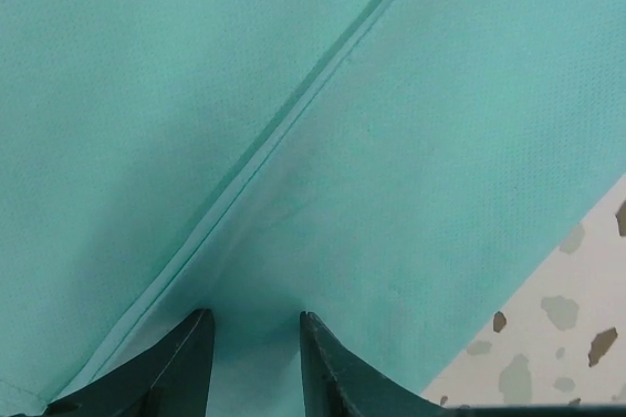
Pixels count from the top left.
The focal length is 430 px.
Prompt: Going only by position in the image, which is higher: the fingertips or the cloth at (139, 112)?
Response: the cloth at (139, 112)

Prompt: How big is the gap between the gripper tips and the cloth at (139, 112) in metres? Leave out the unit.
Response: 0.076

